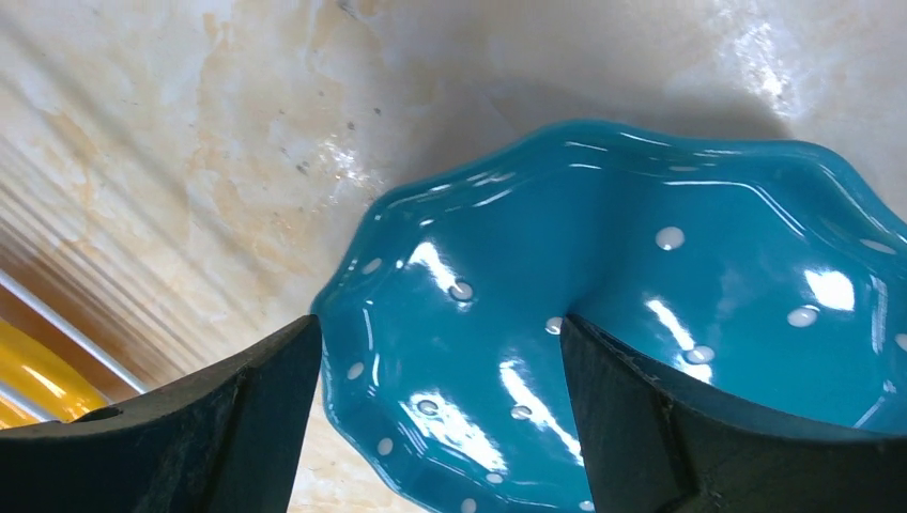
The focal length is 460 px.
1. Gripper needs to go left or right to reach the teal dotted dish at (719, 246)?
right
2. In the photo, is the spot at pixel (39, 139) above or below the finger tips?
above
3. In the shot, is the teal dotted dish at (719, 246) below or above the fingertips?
above
